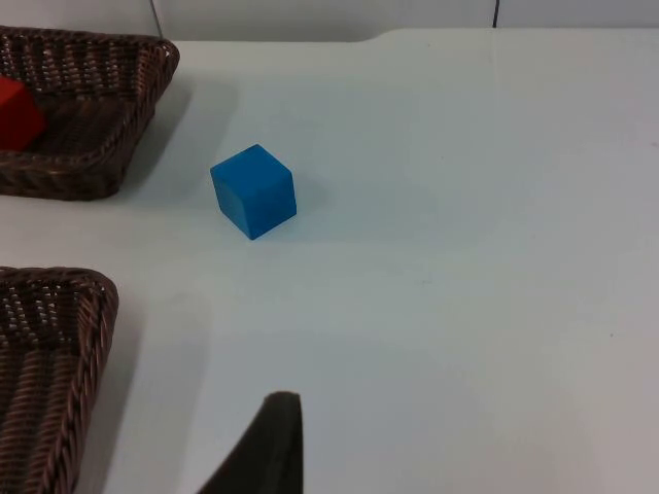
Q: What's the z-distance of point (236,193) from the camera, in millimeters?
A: 495
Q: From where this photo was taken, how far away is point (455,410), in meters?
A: 0.416
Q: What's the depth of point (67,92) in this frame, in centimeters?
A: 65.1
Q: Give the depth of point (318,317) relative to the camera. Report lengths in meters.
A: 0.472
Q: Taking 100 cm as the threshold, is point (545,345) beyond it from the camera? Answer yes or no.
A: no
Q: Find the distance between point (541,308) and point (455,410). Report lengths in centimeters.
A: 10.9
